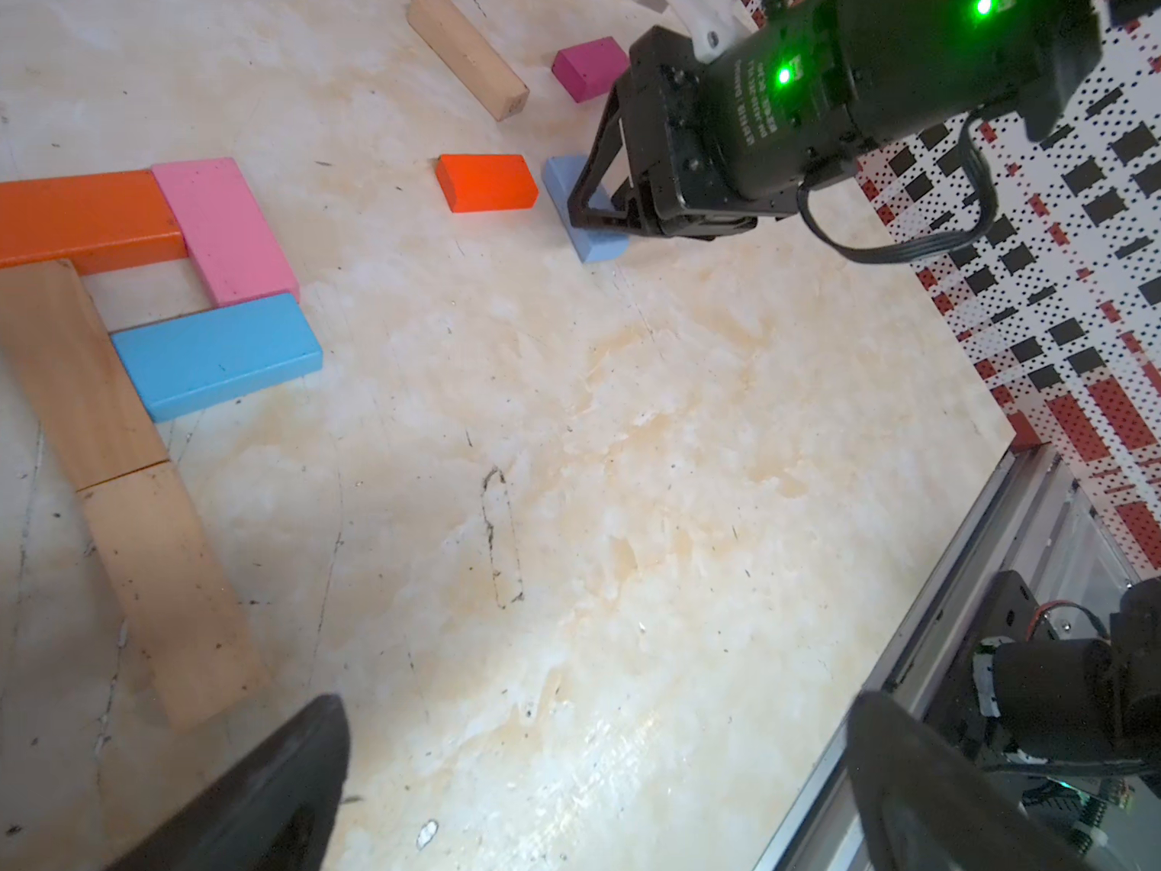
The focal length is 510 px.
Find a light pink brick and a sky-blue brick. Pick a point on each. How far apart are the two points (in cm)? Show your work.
Light pink brick: at (226, 228), depth ≈ 20.1 cm
Sky-blue brick: at (216, 356), depth ≈ 18.5 cm
Gap in the image plane ≈ 5.0 cm
Depth gap = 20.1 - 18.5 = 1.6 cm
Distance = sqrt(gap in the image plane^2 + depth gap^2) = sqrt(5.0^2 + 1.6^2) = 5.2 cm
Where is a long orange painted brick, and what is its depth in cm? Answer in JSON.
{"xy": [53, 217], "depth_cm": 17.6}
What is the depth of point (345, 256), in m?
0.237
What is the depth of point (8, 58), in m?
0.199
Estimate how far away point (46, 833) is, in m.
0.139
